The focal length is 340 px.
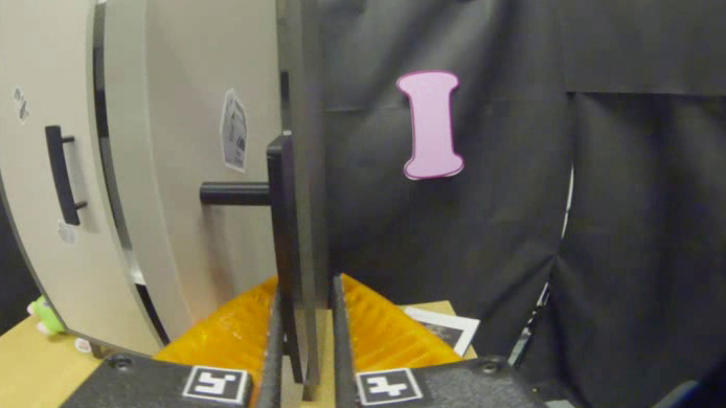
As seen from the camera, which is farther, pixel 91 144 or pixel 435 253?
pixel 435 253

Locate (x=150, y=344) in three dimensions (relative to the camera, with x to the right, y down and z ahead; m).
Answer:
(-0.345, 0.298, 0.452)

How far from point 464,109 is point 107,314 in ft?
3.192

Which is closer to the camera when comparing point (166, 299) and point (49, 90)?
point (166, 299)

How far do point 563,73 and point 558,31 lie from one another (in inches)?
5.99

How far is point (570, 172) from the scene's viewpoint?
0.945 m

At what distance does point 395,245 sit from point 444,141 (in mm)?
362

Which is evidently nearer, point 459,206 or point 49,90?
point 49,90

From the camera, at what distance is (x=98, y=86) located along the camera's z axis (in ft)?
0.953

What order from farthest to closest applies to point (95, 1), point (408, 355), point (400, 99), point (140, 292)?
point (400, 99) → point (140, 292) → point (95, 1) → point (408, 355)

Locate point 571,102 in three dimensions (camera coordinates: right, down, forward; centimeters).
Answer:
(65.7, -31.2, 84.9)

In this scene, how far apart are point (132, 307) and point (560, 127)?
1.163 m

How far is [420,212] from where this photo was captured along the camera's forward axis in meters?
0.955

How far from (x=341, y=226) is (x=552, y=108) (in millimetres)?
751

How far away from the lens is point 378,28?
2.496ft

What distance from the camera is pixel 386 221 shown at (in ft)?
3.125

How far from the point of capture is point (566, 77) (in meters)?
0.835

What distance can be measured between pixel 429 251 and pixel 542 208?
402mm

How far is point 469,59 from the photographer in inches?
31.77

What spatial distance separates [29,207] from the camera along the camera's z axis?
33.2cm

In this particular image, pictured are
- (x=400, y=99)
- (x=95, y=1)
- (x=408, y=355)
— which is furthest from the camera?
(x=400, y=99)

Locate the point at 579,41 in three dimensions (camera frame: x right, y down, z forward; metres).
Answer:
(0.667, -0.489, 0.733)

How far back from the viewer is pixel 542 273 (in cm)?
109.0
